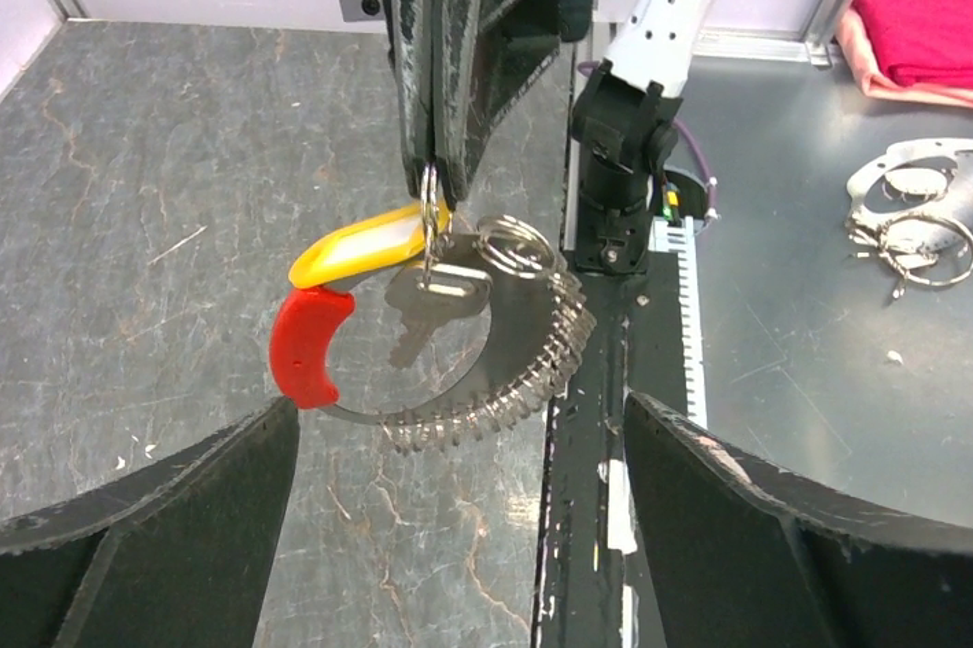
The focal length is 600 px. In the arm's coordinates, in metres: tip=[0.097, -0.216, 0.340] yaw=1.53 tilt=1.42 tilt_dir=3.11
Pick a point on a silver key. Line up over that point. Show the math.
Silver key: pixel (437, 304)
Where the gripper would land: (486, 588)
Offset right in the picture ≈ -0.004 m
Offset up in the picture ≈ 0.019 m
Picture right, in the arm's axes = (cos(yaw), sin(yaw)) = (cos(1.53), sin(1.53)) = (0.041, 0.999)
Picture up, in the arm's axes = (-sin(yaw), cos(yaw)) = (-0.999, 0.041)
Move = offset right × picture right + offset up × picture up = -0.004 × (0.041, 0.999) + 0.019 × (-0.999, 0.041) = (-0.019, -0.003) m
Goal = tip + move = (0.097, -0.216) + (-0.019, -0.003) = (0.078, -0.219) m
Distance to move = √((-0.019)² + (-0.003)²) = 0.019 m
Lined up already (within 0.02 m)? 0.019 < 0.02, so yes
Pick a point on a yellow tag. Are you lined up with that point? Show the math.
Yellow tag: pixel (356, 253)
Where the gripper would land: (486, 588)
Offset right in the picture ≈ -0.022 m
Offset up in the picture ≈ 0.028 m
Picture right, in the arm's axes = (cos(yaw), sin(yaw)) = (cos(1.53), sin(1.53)) = (0.041, 0.999)
Picture up, in the arm's axes = (-sin(yaw), cos(yaw)) = (-0.999, 0.041)
Move = offset right × picture right + offset up × picture up = -0.022 × (0.041, 0.999) + 0.028 × (-0.999, 0.041) = (-0.029, -0.021) m
Goal = tip + move = (0.097, -0.216) + (-0.029, -0.021) = (0.068, -0.237) m
Distance to move = √((-0.029)² + (-0.021)²) = 0.036 m
Lined up (within 0.02 m)? 0.036 ≥ 0.02, so no
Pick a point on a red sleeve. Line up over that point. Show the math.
Red sleeve: pixel (312, 345)
Where the gripper would land: (486, 588)
Offset right in the picture ≈ -0.042 m
Offset up in the picture ≈ 0.022 m
Picture right, in the arm's axes = (cos(yaw), sin(yaw)) = (cos(1.53), sin(1.53)) = (0.041, 0.999)
Picture up, in the arm's axes = (-sin(yaw), cos(yaw)) = (-0.999, 0.041)
Move = offset right × picture right + offset up × picture up = -0.042 × (0.041, 0.999) + 0.022 × (-0.999, 0.041) = (-0.024, -0.041) m
Goal = tip + move = (0.097, -0.216) + (-0.024, -0.041) = (0.073, -0.257) m
Distance to move = √((-0.024)² + (-0.041)²) = 0.048 m
Lined up already (within 0.02 m)? 0.048 ≥ 0.02, so no
